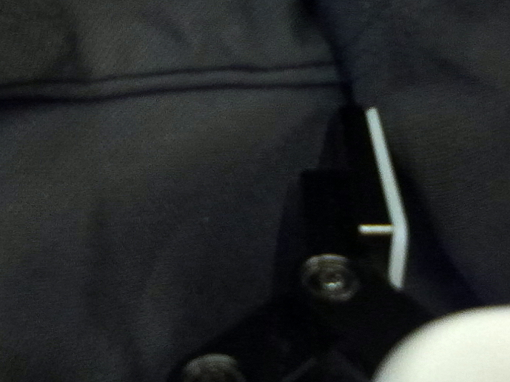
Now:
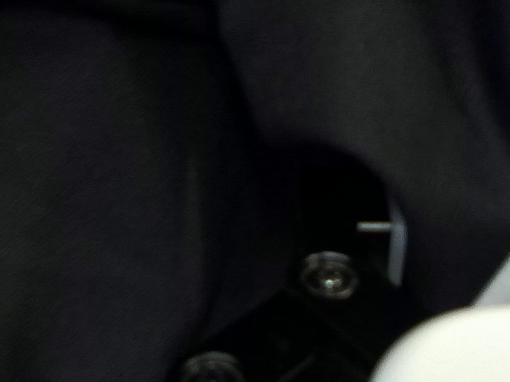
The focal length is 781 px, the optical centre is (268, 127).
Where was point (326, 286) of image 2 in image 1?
on the gripper
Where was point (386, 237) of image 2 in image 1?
on the gripper
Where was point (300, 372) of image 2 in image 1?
on the gripper
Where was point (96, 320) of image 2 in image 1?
out of view
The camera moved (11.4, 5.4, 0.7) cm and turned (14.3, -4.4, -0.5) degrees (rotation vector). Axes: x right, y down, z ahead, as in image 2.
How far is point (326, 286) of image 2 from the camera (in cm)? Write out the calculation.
Same point in image 1: it moves with the camera, so can't triangulate
Depth ≈ 10.2 cm
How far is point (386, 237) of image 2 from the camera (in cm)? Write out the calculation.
Same point in image 1: it moves with the camera, so can't triangulate
Depth ≈ 10.8 cm
